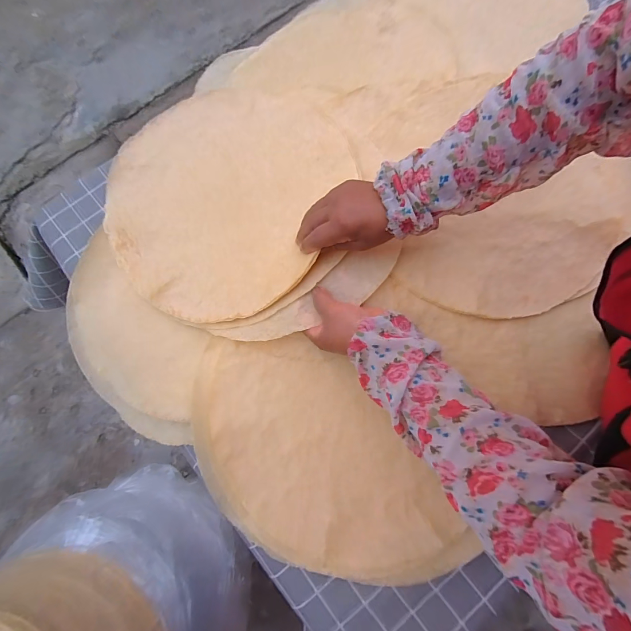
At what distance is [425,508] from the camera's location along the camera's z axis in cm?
38.9

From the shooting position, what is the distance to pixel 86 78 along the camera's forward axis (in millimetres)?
1498

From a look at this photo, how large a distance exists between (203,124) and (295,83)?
15.9 cm

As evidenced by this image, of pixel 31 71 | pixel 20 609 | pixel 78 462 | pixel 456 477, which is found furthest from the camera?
pixel 31 71

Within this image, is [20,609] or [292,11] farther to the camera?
[292,11]

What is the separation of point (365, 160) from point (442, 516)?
0.473 m

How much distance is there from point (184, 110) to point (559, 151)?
0.505 metres

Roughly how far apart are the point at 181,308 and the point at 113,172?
24.0 centimetres

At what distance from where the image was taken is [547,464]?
25.6 cm

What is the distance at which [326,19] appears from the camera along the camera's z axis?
57.6 centimetres

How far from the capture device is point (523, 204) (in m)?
0.474

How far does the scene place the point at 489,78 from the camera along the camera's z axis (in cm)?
51.1

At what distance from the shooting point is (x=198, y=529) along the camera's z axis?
25.49 inches

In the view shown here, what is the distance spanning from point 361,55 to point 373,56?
0.020 metres

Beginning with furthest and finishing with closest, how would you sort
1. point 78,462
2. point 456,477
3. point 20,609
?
point 78,462 → point 20,609 → point 456,477

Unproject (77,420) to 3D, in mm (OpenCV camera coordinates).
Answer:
(-821, 363, 1171)

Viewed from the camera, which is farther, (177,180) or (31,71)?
(31,71)

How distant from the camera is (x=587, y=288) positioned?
44.1 centimetres

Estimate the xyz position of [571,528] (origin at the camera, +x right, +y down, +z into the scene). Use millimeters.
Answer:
(160, 133, 212)

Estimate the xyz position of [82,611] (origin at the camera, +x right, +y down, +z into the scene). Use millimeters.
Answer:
(-307, 389, 446)

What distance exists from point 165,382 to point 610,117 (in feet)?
1.790

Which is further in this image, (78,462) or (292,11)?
(292,11)

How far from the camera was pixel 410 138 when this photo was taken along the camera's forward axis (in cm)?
50.2
